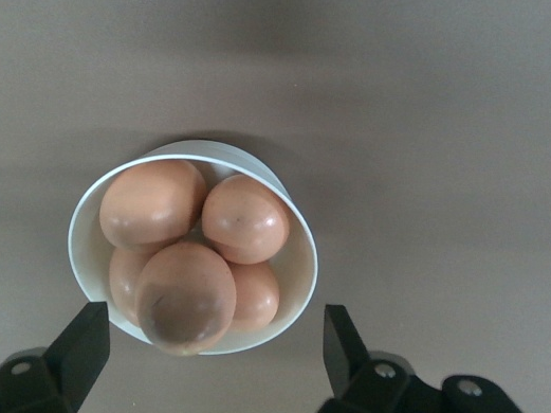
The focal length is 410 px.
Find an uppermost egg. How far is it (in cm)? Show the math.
Position in the image: (184, 297)
Opposite edges: (172, 352), (199, 244)
Apparent size = √((199 - 172)² + (352 - 244)²) = 111 px
Physical size ≈ 4.5 cm
Distance from the camera = focal length · physical size / apparent size = 410 · 4.5 / 111 = 16.6 cm
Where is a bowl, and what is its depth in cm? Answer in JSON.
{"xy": [299, 230], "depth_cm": 19.3}
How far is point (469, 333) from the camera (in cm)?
26.2
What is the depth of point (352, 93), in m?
0.199
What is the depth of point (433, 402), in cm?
10.1
